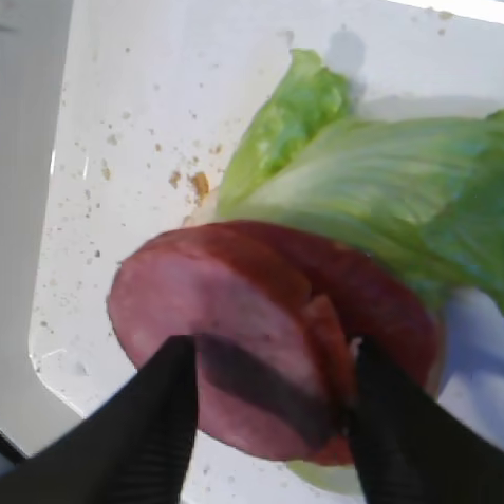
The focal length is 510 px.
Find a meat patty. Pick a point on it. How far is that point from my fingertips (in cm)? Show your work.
Where the fingertips would meet: pixel (271, 377), depth ≈ 11.9 cm
Meat patty: pixel (207, 325), depth ≈ 11.0 cm
Ahead = object depth - fingertip depth = 11.0 - 11.9 = -0.9 cm
Right of the fingertips ≈ -1.4 cm
Down from the fingertips ≈ -1.4 cm
Total distance = √(ahead² + right² + down²) = √((-0.9)² + (-1.4)² + (-1.4)²) = 2.2 cm
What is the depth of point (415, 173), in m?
0.115
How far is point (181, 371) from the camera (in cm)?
10.1
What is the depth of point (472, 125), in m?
0.116
